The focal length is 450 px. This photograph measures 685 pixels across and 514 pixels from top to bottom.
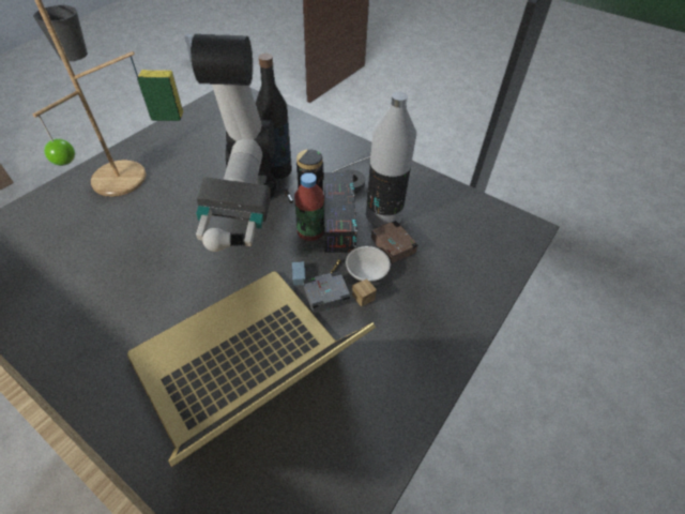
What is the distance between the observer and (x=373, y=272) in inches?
38.02

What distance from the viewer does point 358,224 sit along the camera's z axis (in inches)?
41.82

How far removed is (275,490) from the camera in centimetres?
69.3

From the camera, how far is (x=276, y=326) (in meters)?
0.86

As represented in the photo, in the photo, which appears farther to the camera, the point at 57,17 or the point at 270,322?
the point at 57,17

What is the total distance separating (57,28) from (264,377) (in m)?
0.83

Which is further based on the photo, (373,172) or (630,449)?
(630,449)

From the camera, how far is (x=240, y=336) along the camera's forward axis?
2.782ft

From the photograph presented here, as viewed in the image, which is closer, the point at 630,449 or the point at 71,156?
the point at 71,156

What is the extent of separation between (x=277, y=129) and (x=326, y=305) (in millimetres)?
438

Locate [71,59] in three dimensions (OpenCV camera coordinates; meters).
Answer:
(-0.598, -0.435, 0.998)

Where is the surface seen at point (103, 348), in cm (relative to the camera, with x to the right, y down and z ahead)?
(-44.4, 17.0, 84.0)

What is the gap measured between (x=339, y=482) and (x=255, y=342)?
0.28 metres

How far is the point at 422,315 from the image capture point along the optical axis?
2.966 feet

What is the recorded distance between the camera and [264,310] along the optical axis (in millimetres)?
889

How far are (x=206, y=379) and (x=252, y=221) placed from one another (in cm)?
30.1

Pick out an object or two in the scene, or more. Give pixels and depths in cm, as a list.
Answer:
- bottle (309, 209): 95.0 cm
- box (326, 291): 90.2 cm
- ball (59, 152): 94.5 cm

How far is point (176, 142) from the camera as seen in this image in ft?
4.09
